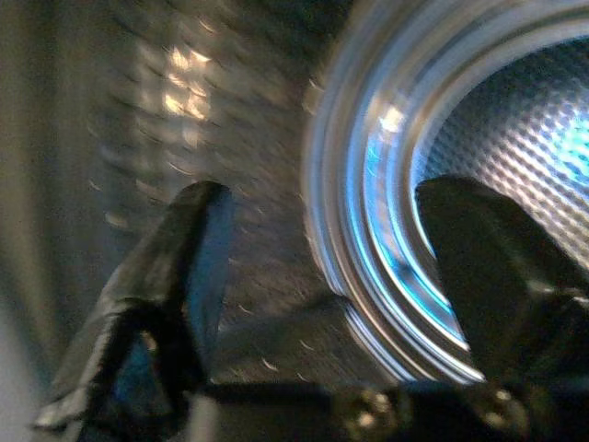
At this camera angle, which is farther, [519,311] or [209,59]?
[209,59]

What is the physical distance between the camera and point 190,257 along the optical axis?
0.063m

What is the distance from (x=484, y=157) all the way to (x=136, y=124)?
1.326 feet

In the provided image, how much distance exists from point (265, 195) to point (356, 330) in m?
0.215

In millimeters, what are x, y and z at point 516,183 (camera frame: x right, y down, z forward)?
(269, -39, 452)

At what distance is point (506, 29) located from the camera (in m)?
0.402

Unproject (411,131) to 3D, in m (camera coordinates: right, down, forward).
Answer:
(0.153, -0.111, 0.487)

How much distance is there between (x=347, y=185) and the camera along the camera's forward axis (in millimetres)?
512

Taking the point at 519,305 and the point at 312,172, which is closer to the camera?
the point at 519,305

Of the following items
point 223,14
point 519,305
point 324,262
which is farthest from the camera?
point 324,262

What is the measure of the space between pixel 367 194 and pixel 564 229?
230 millimetres

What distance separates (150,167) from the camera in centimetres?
38.2

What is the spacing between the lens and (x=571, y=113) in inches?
15.79

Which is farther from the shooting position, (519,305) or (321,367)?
(321,367)

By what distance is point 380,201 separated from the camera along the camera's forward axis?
0.506 m

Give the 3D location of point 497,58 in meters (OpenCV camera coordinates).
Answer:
(0.232, -0.180, 0.426)

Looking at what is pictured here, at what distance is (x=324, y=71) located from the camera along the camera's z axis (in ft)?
1.537

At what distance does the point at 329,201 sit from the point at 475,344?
0.444 m

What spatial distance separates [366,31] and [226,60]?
6.76 inches

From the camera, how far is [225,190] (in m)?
0.091

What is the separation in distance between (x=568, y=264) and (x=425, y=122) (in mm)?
457

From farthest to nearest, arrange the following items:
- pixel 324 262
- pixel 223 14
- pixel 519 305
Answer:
1. pixel 324 262
2. pixel 223 14
3. pixel 519 305

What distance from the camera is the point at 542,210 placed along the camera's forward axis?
1.439 feet
